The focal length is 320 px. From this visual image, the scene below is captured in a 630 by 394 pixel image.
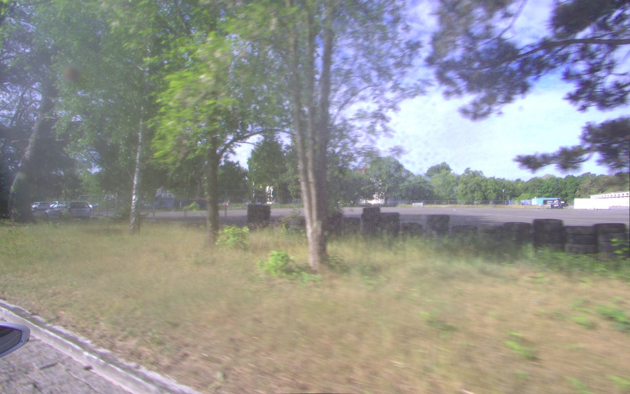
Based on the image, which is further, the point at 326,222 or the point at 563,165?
the point at 563,165

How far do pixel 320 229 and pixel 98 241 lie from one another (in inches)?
270

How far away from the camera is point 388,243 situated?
27.9 feet

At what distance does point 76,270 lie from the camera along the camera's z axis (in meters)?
5.84

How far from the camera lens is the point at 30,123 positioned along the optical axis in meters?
20.8

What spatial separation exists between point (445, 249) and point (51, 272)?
8100 millimetres

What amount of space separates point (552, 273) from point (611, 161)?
258 cm

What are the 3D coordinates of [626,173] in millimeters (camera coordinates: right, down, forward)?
(5768, -528, 5963)

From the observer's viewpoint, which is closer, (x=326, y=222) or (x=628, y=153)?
(x=326, y=222)

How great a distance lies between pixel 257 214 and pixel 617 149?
11.1 meters

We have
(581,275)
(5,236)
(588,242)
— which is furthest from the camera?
(5,236)

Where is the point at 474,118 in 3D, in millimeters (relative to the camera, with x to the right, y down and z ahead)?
(3262, -1660, 6598)

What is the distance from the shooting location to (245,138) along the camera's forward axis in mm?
8603

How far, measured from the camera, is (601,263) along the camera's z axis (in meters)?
6.42

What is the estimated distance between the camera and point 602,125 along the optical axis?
18.7ft

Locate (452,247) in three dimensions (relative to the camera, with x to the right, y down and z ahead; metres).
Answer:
(3.40, 1.05, 7.99)

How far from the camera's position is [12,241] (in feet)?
30.3

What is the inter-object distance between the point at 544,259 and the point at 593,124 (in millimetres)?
2609

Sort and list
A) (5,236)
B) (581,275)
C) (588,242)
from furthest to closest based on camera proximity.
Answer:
(5,236) > (588,242) > (581,275)

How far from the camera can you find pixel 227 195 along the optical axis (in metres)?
17.1

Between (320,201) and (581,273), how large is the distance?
4.77 m

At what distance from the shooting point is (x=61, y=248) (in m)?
7.57

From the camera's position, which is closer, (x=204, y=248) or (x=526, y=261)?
(x=526, y=261)
